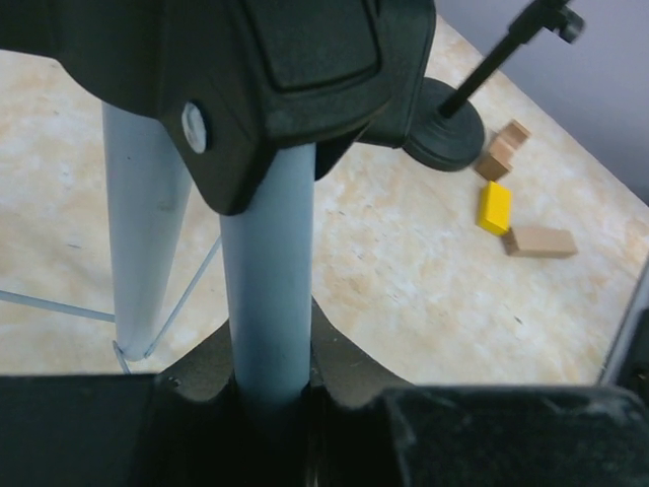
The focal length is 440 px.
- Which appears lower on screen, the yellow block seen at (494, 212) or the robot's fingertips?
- the robot's fingertips
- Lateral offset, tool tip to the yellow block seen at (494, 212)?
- right: 20.4 cm
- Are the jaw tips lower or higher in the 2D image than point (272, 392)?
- higher
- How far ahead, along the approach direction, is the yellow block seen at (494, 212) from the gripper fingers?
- about 20.9 cm
